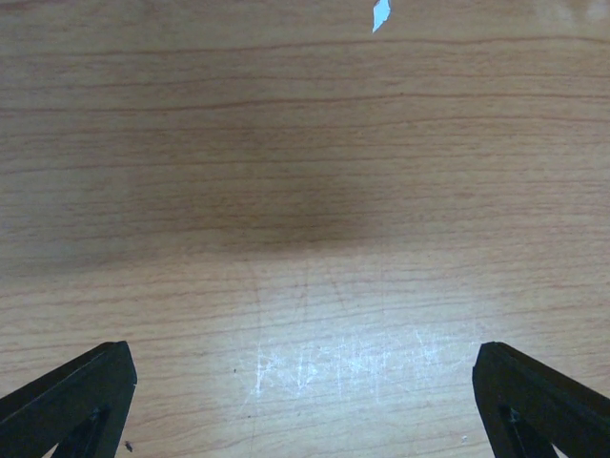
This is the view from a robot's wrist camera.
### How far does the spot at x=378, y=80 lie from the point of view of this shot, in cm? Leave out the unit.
12.8

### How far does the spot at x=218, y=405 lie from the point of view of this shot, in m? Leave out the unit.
0.142

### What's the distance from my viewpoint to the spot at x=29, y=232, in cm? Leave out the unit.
12.4

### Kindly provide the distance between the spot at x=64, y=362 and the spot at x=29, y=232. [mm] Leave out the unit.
48

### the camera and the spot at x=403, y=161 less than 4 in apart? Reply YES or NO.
NO

